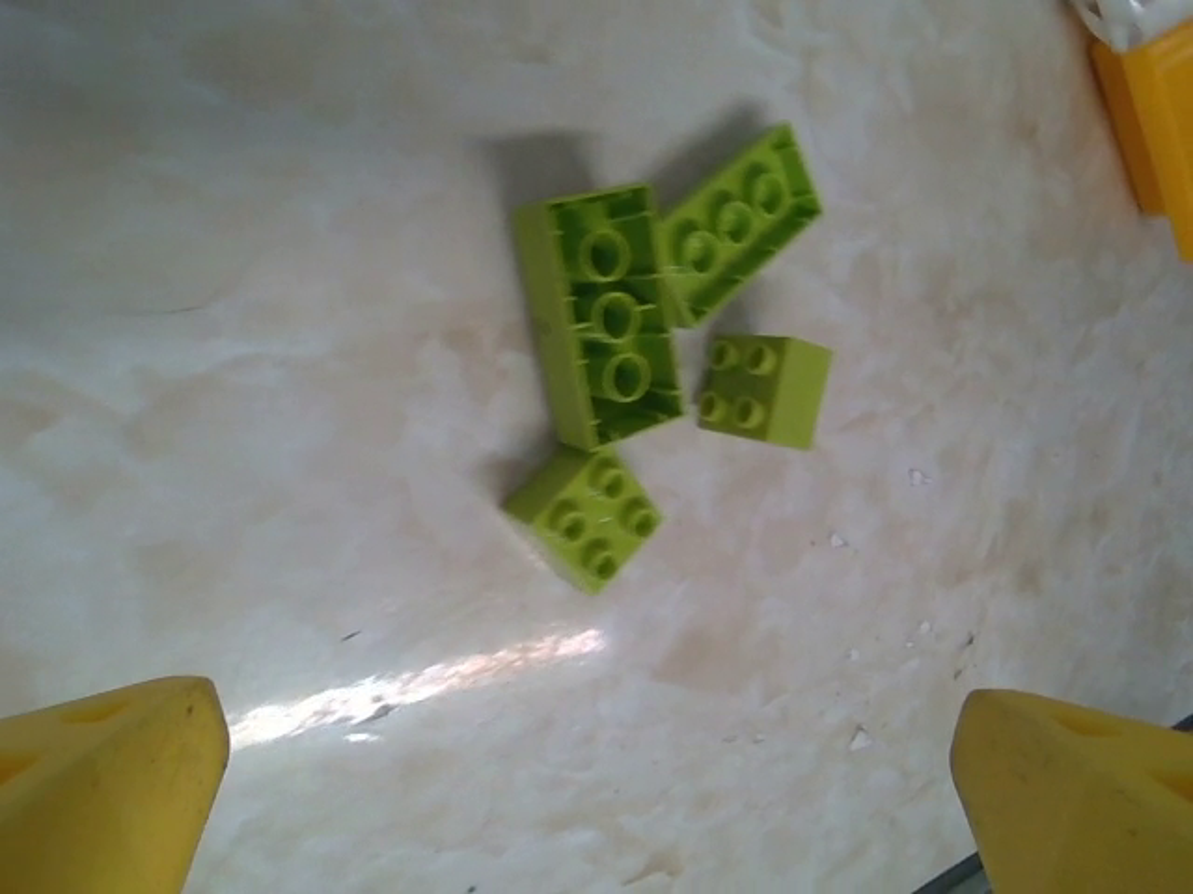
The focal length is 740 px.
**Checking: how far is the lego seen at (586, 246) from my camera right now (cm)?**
The estimated depth of the lego seen at (586, 246) from the camera is 18.4 cm.

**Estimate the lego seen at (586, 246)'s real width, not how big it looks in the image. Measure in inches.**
The width across the lego seen at (586, 246) works out to 1.4 in.

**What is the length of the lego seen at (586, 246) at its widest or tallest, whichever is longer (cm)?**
The physical length of the lego seen at (586, 246) comes to roughly 6.3 cm.

